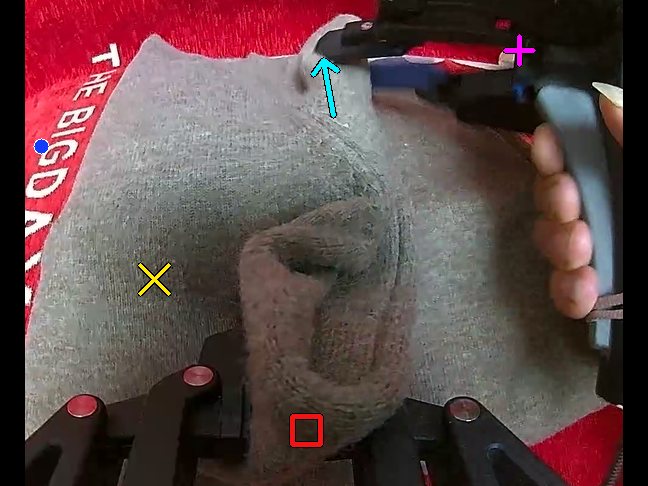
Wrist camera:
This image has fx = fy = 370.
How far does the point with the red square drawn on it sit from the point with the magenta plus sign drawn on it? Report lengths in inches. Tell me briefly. Somewhere around 5.4 inches.
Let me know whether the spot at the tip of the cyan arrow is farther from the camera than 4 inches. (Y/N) Y
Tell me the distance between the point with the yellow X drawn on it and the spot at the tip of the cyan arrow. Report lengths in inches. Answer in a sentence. That's roughly 4.8 inches.
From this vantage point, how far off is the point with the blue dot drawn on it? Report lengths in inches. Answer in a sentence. The camera is 8.7 inches from the point with the blue dot drawn on it.
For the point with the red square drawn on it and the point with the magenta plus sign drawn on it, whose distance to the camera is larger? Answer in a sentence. Farther: the point with the magenta plus sign drawn on it
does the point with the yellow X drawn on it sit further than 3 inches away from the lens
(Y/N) Y
